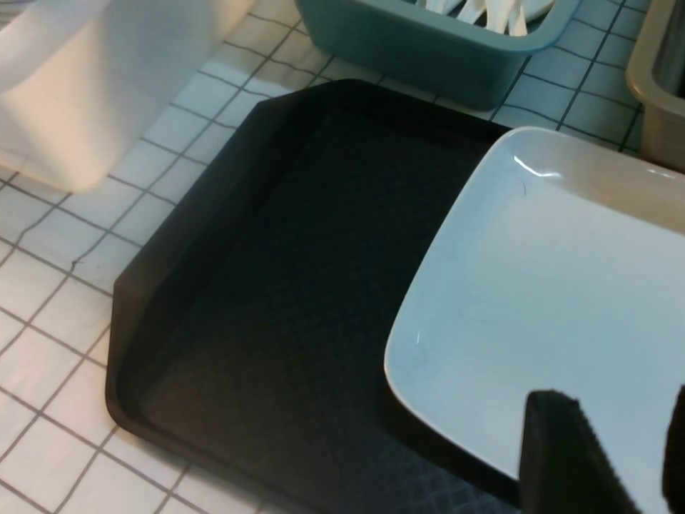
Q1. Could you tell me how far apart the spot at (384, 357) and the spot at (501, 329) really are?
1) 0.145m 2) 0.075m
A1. 2) 0.075m

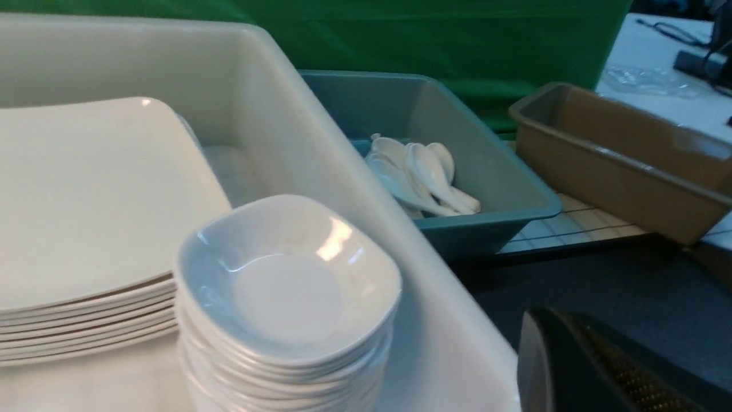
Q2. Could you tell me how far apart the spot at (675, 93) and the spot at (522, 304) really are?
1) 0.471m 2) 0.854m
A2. 2) 0.854m

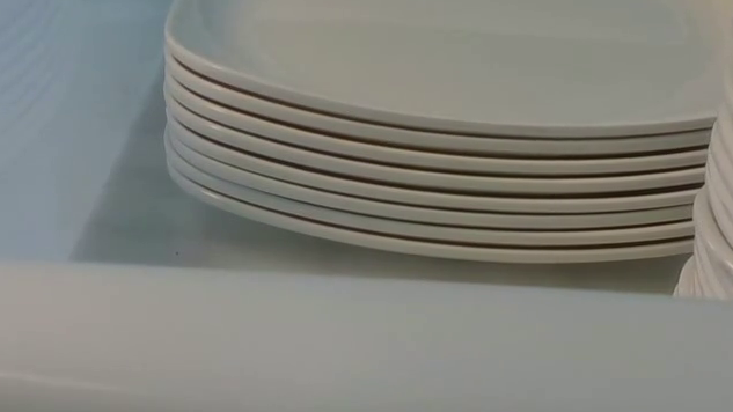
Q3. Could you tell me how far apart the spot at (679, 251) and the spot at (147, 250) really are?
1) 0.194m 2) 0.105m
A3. 1) 0.194m

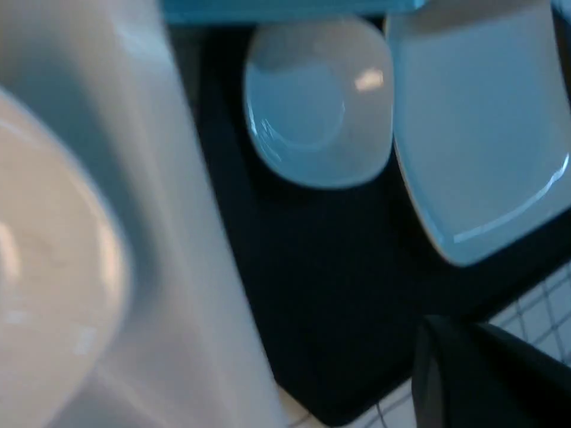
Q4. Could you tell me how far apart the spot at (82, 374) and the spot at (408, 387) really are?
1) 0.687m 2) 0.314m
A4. 2) 0.314m

